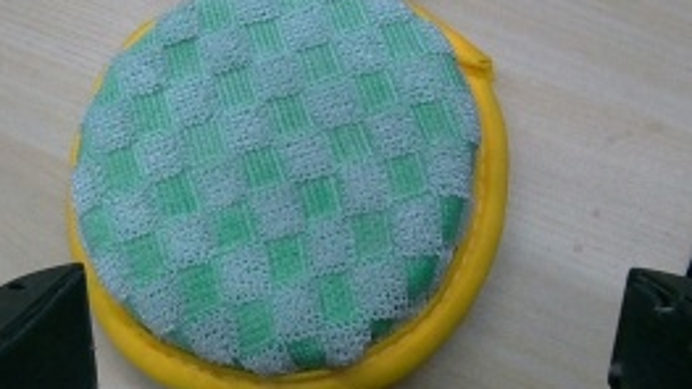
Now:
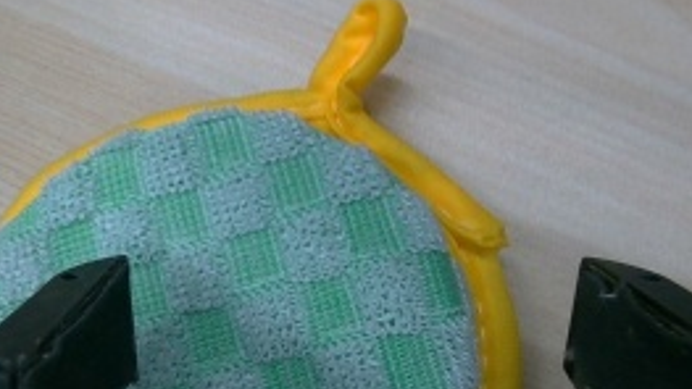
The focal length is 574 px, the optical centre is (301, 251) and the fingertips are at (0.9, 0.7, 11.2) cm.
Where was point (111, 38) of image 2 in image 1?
out of view
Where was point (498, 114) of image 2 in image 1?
out of view
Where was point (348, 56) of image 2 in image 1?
out of view
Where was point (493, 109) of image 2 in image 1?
out of view
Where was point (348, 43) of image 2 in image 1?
out of view
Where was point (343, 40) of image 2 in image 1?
out of view
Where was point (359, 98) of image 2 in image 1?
out of view
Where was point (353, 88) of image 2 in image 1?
out of view
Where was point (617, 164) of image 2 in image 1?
[576, 34]
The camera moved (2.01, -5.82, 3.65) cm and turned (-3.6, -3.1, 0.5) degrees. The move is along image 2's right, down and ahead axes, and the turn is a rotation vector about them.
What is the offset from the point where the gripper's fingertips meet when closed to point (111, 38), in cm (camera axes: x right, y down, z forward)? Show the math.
Match in image 1: out of view, so can't triangulate
Depth by eye ≈ 15.4 cm
Right of the camera = (x − centre x) × depth ÷ focal length = (111 − 301) × 15.4 ÷ 574 = -5.1 cm
Down from the camera = (y − centre y) × depth ÷ focal length = (38 − 251) × 15.4 ÷ 574 = -5.7 cm
From the fingertips = (right, down, depth) − fingertips = (-5.1, -5.7, 15.4) − (0.9, 0.7, 11.2) = (-6.0, -6.4, 4.2) cm
If I closed now, would that point be between the fingertips? no
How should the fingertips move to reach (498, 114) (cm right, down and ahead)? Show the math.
Match in image 1: out of view, so can't triangulate
Depth by eye ≈ 13.3 cm
Right of the camera = (x − centre x) × depth ÷ focal length = (498 − 301) × 13.3 ÷ 574 = 4.6 cm
Down from the camera = (y − centre y) × depth ÷ focal length = (114 − 251) × 13.3 ÷ 574 = -3.2 cm
From the fingertips = (right, down, depth) − fingertips = (4.6, -3.2, 13.3) − (0.9, 0.7, 11.2) = (3.7, -3.9, 2.1) cm
If I closed now, would that point be between the fingertips? no
